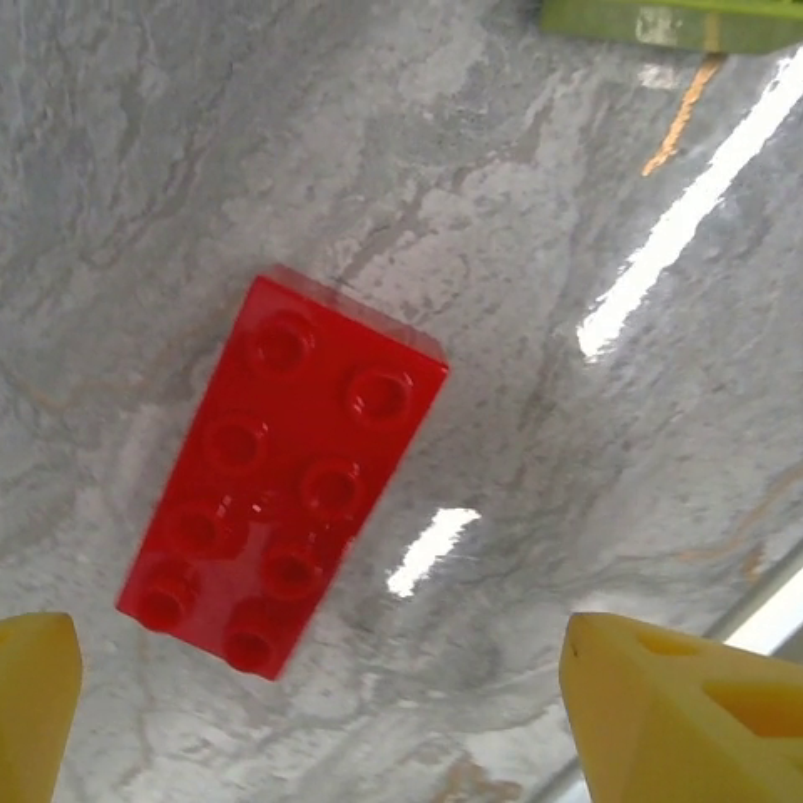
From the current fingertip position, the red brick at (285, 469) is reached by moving 5mm left, 19mm up and 18mm forward.
